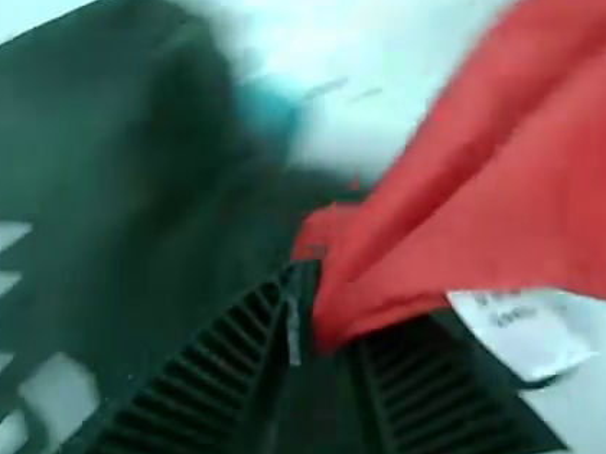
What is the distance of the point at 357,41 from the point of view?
0.243m

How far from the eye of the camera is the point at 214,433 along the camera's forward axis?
0.093m

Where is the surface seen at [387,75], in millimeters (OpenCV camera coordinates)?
(31, -57, 239)

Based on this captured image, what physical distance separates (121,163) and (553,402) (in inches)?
6.54

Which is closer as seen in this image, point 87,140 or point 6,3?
point 87,140

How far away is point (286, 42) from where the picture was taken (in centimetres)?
25.9

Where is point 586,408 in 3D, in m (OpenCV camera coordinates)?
(0.098, 0.063, 0.222)

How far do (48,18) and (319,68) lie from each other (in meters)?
0.156

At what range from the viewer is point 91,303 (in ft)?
0.649

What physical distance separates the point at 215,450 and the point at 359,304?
0.127 feet

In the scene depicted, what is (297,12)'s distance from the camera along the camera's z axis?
0.836 ft

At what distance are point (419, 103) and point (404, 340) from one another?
0.142m

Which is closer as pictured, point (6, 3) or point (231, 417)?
point (231, 417)

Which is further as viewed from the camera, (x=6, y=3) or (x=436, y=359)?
(x=6, y=3)

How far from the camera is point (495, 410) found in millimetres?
93

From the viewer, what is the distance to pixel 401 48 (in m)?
0.235

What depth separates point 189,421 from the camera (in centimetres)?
9.4

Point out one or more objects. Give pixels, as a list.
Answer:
- small white label (525,327)
